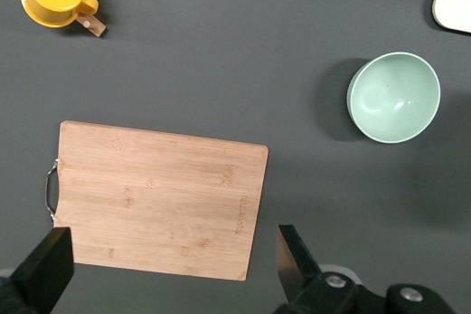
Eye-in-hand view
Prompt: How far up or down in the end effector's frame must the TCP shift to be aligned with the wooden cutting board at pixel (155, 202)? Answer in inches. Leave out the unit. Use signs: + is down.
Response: 4.5

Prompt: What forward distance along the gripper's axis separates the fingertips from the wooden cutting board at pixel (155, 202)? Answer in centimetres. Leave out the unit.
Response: 40.0

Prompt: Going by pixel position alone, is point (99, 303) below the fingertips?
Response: yes

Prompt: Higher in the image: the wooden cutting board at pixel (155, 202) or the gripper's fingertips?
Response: the wooden cutting board at pixel (155, 202)

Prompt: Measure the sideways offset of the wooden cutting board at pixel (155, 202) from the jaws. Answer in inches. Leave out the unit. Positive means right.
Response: -2.3

